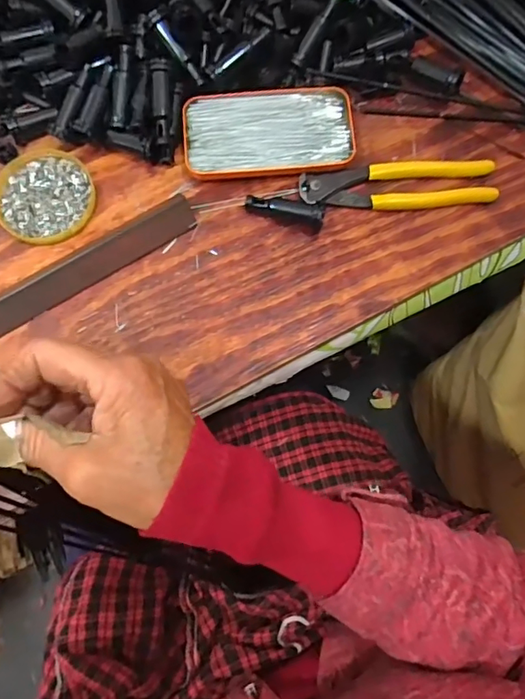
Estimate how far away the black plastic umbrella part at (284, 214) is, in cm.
43.2
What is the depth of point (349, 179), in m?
0.436
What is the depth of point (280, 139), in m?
0.443
